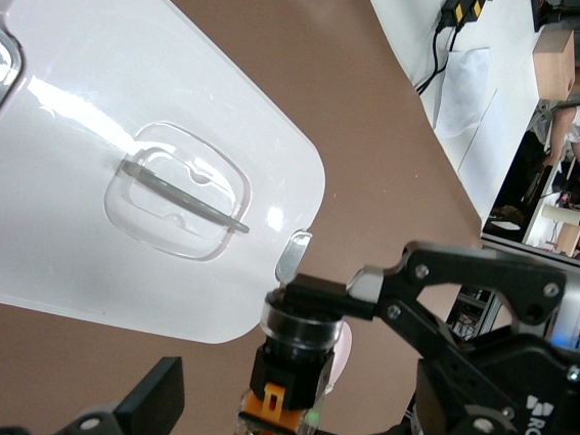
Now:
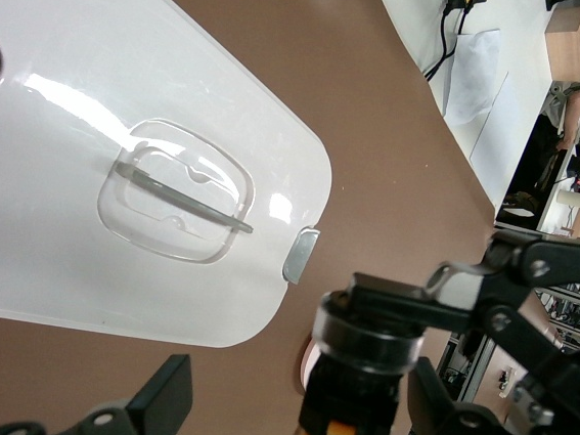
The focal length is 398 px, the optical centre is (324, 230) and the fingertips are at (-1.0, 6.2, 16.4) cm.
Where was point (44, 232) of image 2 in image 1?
[53, 226]
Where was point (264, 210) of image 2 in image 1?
[260, 212]
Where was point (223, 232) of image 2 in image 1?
[220, 232]
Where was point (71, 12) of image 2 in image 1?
[89, 21]
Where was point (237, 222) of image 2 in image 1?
[234, 222]
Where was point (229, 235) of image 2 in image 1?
[226, 235]
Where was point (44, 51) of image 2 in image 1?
[63, 56]
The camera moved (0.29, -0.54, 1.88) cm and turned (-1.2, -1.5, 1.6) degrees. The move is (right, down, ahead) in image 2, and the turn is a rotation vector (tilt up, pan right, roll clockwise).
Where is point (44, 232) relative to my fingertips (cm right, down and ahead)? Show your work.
Same point in image 1: (53, 226)
Lens distortion: small
Corrected for the turn = (53, 226) rotated by (1.2, 1.5, -1.6) degrees = (68, 225)
Parallax in x = 68 − 44 = 24 px
Pixels from centre = 68 − 324 = -256 px
Depth = (focal length × move right − pixels from centre × move ahead) ÷ parallax = (398 × 0.29 − (-256) × 1.88) ÷ 24 = (115.42 − (-481.28)) ÷ 24 = 596.7 ÷ 24 = 24.9 cm
Right of the camera ≈ -17.8 cm
Down from the camera ≈ 0.1 cm
From the fingertips = (right, down, depth) − fingertips = (-17.8, 0.1, 24.9) − (-1.0, 6.2, 16.4) = (-16.8, -6.1, 8.5) cm
Between the fingers? no
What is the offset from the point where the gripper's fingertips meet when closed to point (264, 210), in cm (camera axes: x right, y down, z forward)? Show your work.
Same point in image 1: (260, 212)
Lens distortion: small
Corrected for the turn = (260, 212) rotated by (1.2, 1.5, -1.6) degrees = (270, 205)
Parallax in x = 270 − 264 = 6 px, too small to triangulate
Depth by eye ≈ 37.4 cm
Right of the camera = (x − centre x) × depth ÷ focal length = (264 − 324) × 37.4 ÷ 398 = -5.6 cm
Down from the camera = (y − centre y) × depth ÷ focal length = (210 − 230) × 37.4 ÷ 398 = -1.9 cm
From the fingertips = (right, down, depth) − fingertips = (-5.6, -1.9, 37.4) − (-1.0, 6.2, 16.4) = (-4.6, -8.1, 21.0) cm
Between the fingers? no
